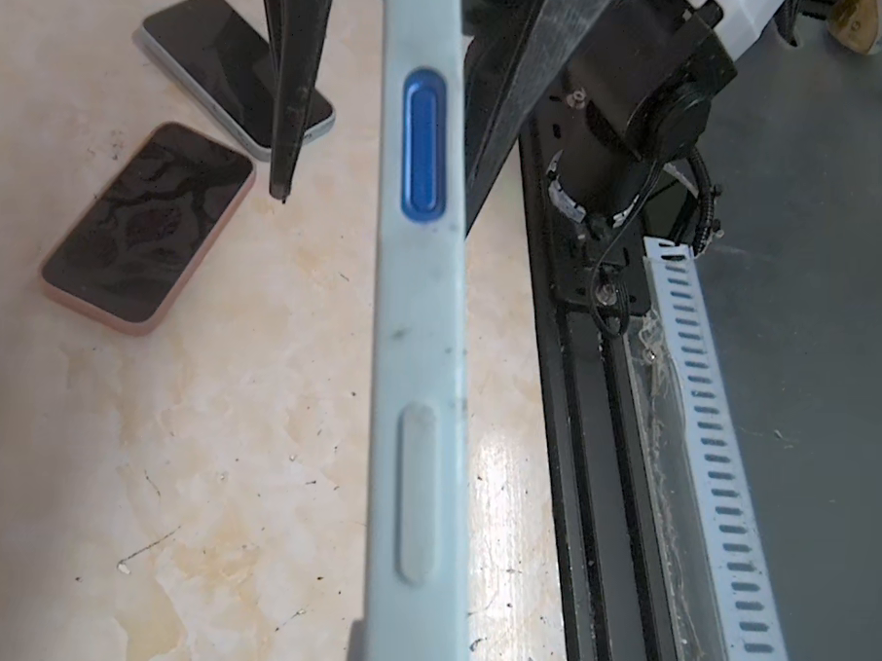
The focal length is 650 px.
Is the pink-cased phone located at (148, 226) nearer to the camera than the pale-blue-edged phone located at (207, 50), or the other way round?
pink-cased phone
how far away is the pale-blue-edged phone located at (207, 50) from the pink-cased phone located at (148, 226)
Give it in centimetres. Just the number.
16
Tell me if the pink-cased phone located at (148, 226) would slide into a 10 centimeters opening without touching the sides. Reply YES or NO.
YES
